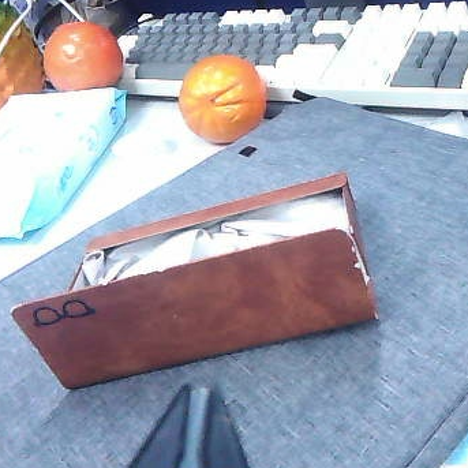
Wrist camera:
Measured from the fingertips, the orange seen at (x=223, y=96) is 43.1 cm away.
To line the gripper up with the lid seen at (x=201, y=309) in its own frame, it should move 1.9 cm left and 12.6 cm down.
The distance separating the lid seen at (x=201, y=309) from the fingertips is 19.0 cm.
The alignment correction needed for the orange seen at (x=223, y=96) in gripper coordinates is 2.7 cm left and 14.8 cm down.
